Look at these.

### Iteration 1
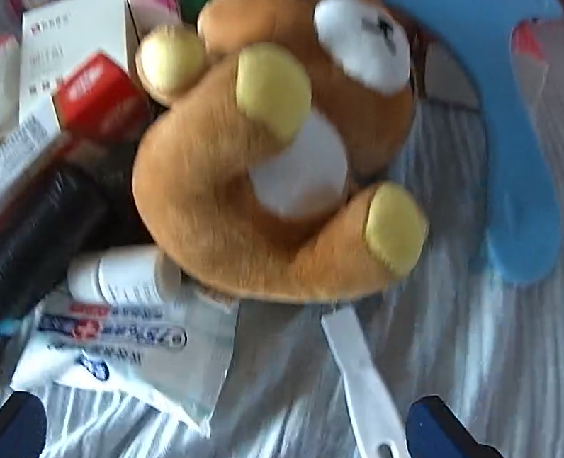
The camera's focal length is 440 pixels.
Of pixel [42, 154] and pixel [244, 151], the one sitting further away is pixel [42, 154].
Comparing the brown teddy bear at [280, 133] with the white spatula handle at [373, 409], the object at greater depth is the white spatula handle.
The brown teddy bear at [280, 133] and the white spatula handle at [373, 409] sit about 13.0 centimeters from each other.
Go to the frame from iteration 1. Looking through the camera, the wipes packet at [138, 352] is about 18.0 centimeters away.

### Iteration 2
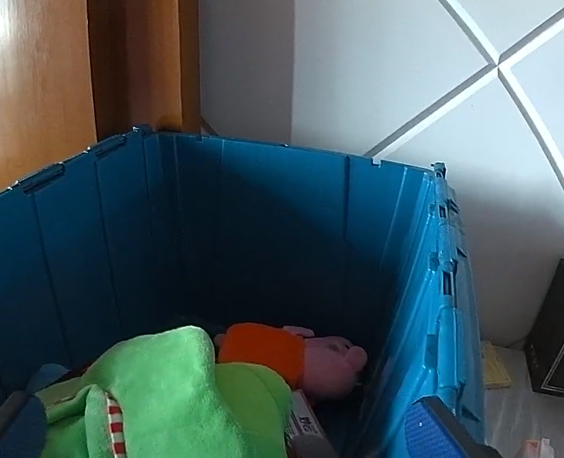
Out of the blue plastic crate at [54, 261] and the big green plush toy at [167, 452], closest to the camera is the big green plush toy.
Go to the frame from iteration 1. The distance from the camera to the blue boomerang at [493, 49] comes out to 22.1 centimeters.

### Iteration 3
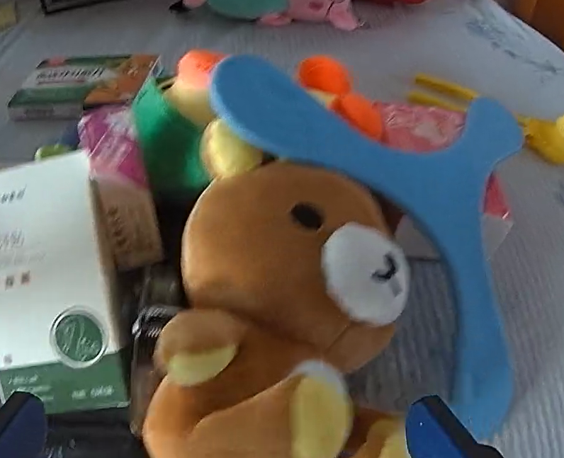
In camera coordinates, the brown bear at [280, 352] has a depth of 16.0 centimeters.
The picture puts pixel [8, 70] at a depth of 43.2 centimeters.
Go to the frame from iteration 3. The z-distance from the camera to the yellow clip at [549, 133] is 37.2 centimeters.

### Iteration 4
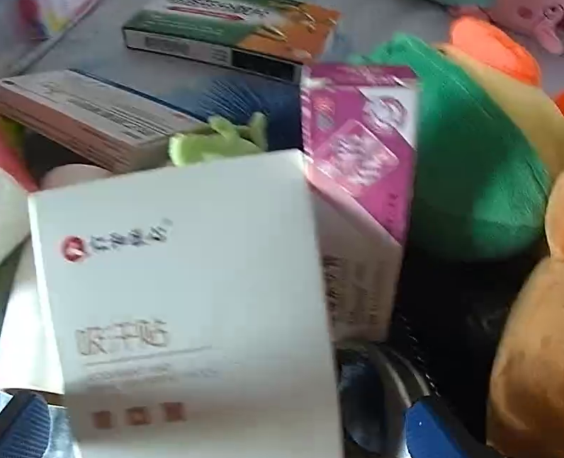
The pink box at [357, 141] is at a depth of 11.0 centimeters.

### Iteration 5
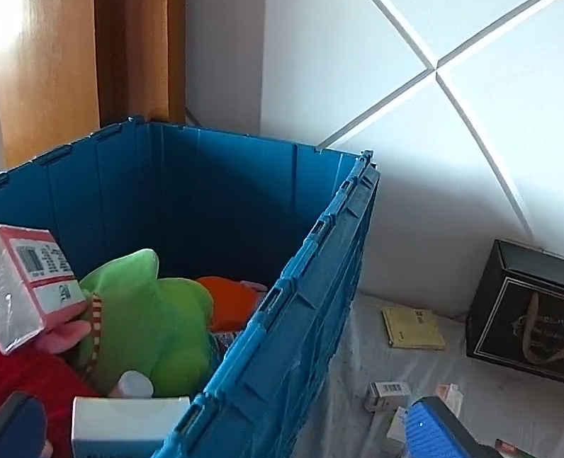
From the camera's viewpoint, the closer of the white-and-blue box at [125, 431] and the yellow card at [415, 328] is the white-and-blue box.
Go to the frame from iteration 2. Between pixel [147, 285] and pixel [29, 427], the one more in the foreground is pixel [29, 427].
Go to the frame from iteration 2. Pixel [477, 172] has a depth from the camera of 59.1 centimeters.
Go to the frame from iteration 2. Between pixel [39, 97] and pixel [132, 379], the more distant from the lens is pixel [39, 97].
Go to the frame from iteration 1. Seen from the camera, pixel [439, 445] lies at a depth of 9.3 centimeters.
